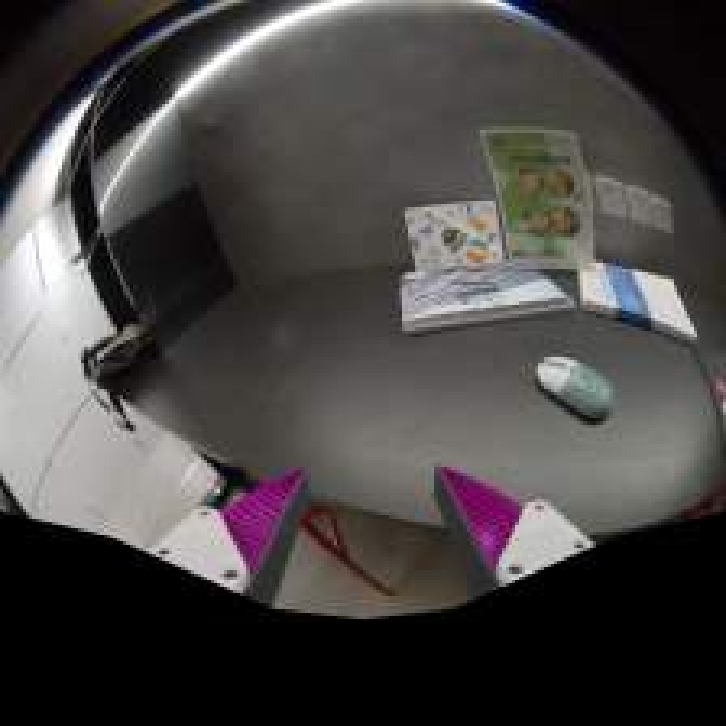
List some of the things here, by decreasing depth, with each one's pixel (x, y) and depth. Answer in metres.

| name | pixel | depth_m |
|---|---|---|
| white patterned card | [439, 234] | 0.572 |
| gray and white book | [445, 299] | 0.470 |
| green brochure | [539, 173] | 0.371 |
| green and white computer mouse | [581, 387] | 0.236 |

